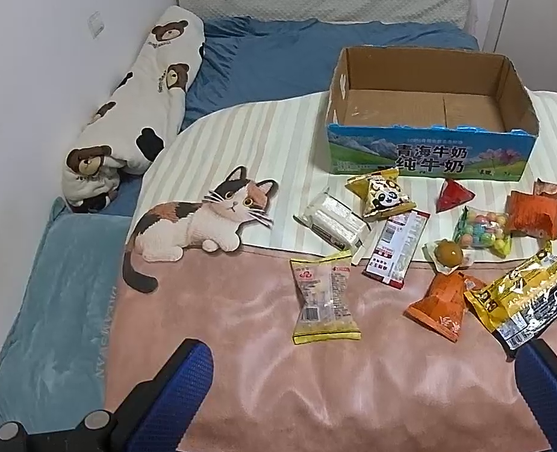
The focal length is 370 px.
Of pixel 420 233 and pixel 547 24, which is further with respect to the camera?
pixel 547 24

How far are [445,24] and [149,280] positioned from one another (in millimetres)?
1776

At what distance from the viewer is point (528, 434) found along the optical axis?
35.0 centimetres

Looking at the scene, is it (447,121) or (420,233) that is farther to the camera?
(447,121)

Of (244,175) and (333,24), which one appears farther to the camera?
(333,24)

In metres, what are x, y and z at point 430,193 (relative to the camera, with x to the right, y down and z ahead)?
(0.240, -0.052, 0.552)

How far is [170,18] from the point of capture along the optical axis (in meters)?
1.465

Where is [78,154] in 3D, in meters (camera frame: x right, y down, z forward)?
(-0.607, -0.206, 0.977)

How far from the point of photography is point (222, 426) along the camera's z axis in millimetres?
429

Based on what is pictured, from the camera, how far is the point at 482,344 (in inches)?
16.24

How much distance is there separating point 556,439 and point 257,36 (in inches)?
71.80

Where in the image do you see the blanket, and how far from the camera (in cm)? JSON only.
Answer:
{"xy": [359, 395], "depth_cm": 41.9}

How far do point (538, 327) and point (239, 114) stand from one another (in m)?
0.635

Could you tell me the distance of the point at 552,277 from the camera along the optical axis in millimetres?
395

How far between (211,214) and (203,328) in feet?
0.588

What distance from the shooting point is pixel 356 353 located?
0.449 m

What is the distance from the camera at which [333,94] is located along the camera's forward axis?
0.592m

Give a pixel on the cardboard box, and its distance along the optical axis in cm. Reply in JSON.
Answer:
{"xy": [429, 107], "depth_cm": 66.3}

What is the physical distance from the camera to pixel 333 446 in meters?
0.412
